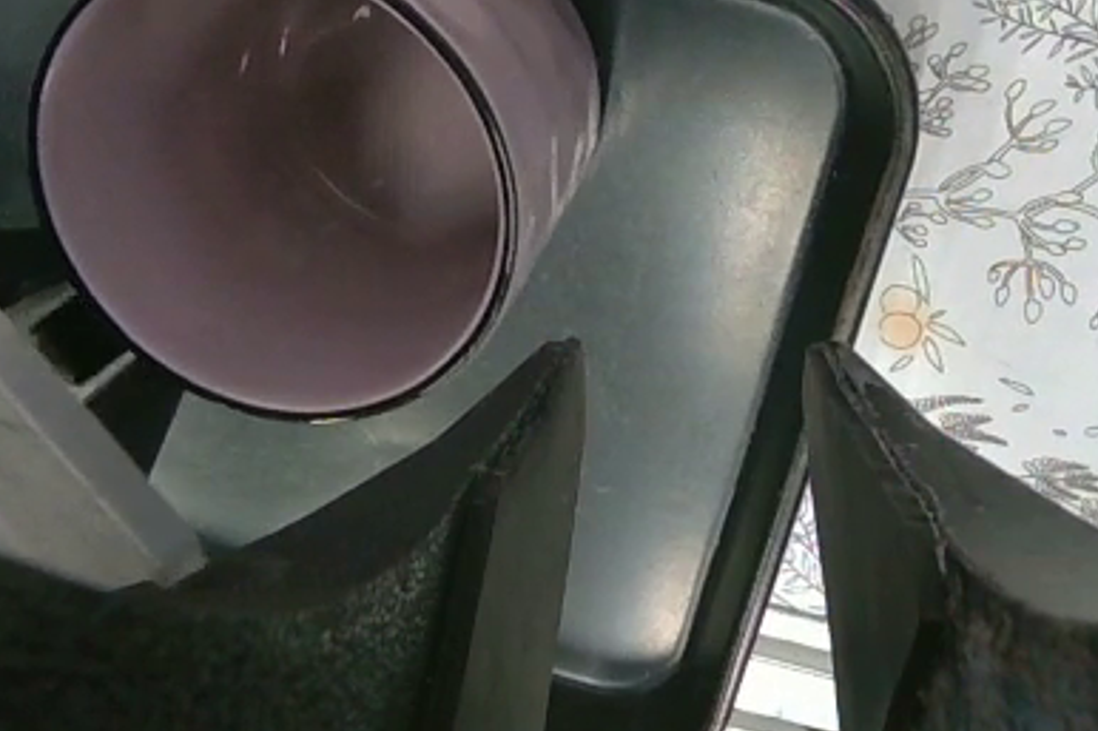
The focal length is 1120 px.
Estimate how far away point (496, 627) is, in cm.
9.1
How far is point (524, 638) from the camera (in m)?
0.10
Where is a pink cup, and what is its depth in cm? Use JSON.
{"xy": [320, 129], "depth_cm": 26.1}
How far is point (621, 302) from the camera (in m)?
0.28
